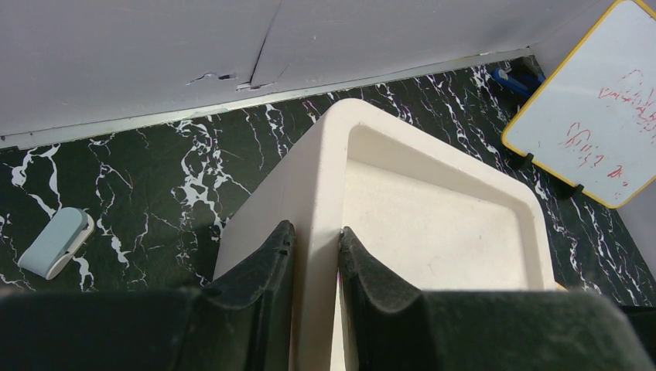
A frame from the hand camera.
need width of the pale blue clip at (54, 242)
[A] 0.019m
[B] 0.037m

B

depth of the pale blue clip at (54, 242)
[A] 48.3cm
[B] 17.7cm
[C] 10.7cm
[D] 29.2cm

D

